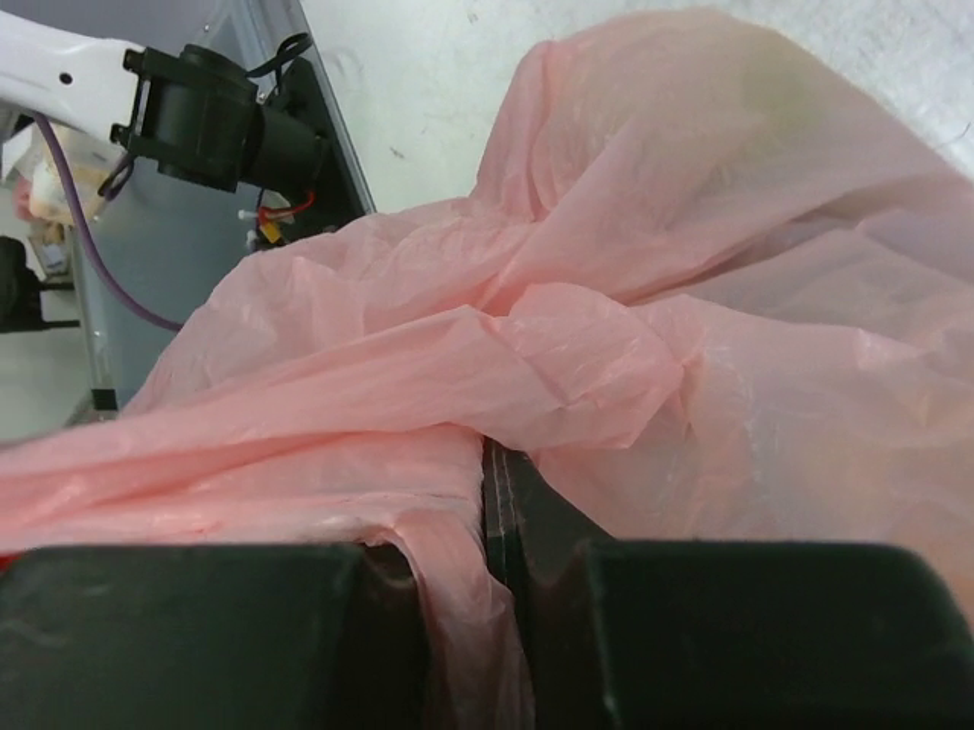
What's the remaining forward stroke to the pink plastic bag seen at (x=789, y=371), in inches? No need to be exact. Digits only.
2
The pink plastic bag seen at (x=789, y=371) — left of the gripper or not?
No
